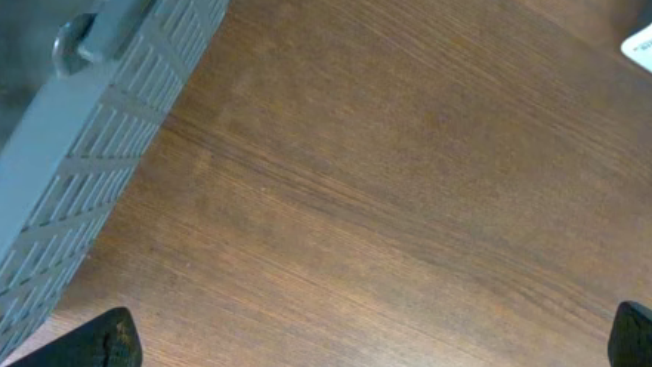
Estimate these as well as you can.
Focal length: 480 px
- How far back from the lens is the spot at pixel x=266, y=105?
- ~440 mm
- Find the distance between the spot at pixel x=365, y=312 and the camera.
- ~449 mm
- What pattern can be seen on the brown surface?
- Wood grain
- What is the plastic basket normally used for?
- Holding or carrying things
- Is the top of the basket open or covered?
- The top of the basket is open.
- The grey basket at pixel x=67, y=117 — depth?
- ~161 mm
